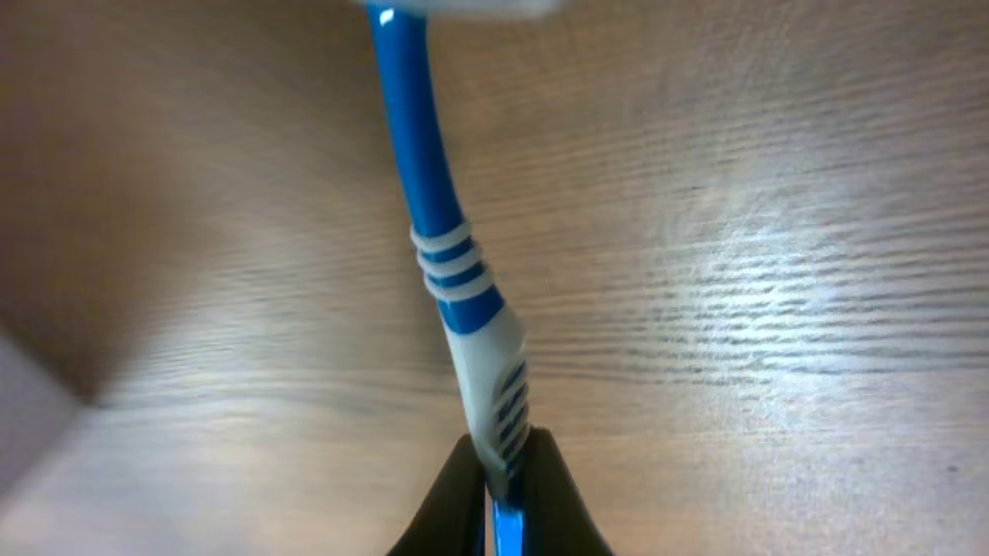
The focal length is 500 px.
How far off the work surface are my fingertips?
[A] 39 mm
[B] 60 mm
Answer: [B]
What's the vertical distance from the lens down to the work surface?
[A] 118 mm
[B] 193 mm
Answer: [A]
